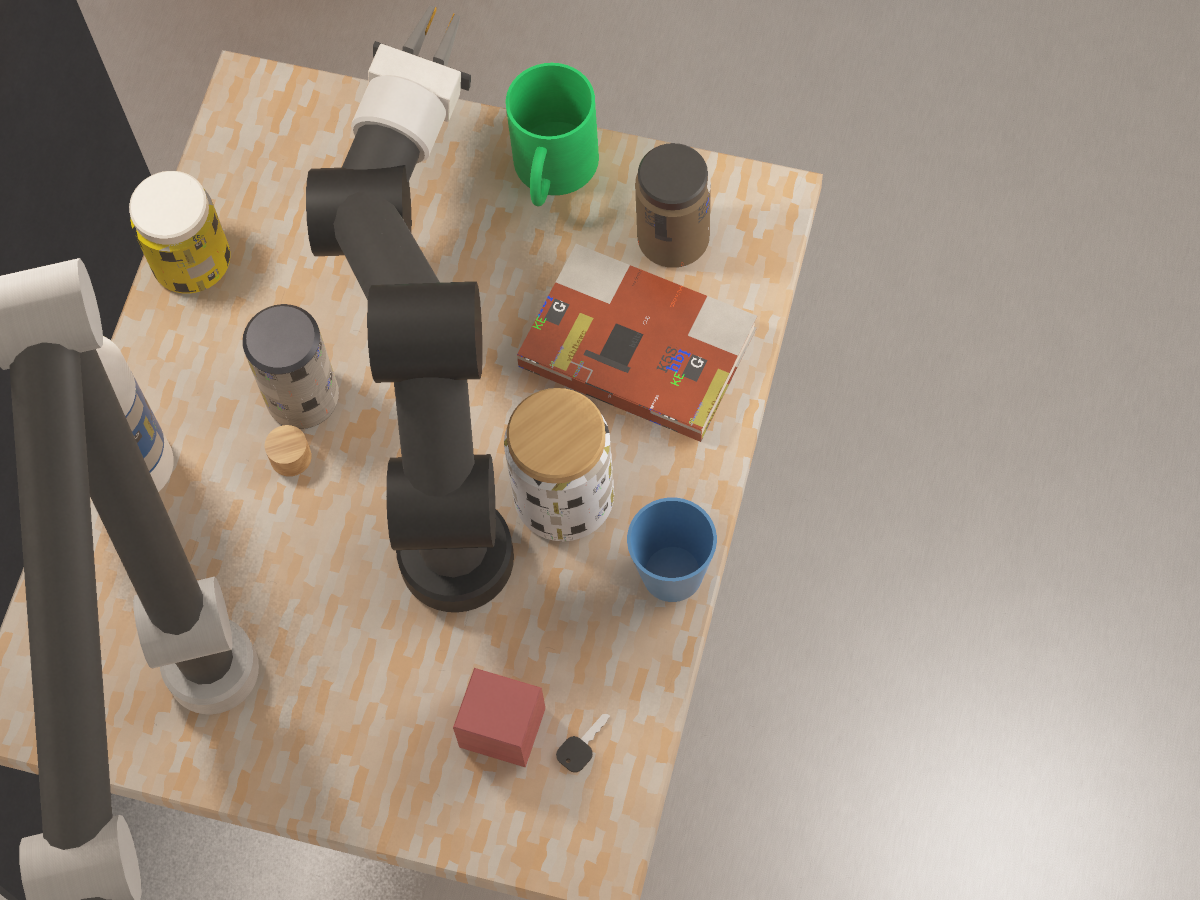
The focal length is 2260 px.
Which is nearer to us in this shot, pixel column 823, row 480 or the jar located at column 560, row 464?
=> the jar located at column 560, row 464
From this vantage point, how far off is the book located at column 637, row 342? Round it.
=> 2.0 m
Using depth, how far is the book located at column 637, row 342 from the cup located at column 672, row 547? Round it.
=> 0.2 m
depth of the cup located at column 672, row 547
Round it.
=> 1.9 m
Calculate the distance from the jar located at column 560, row 464 to pixel column 799, row 294. Round it.
=> 1.3 m
Can you tell how far the key located at column 579, row 747 is from the camera? Round it.
=> 1.9 m
Distance from camera to pixel column 350, row 176: does it exceed 1 m? Reply YES or NO.
=> YES
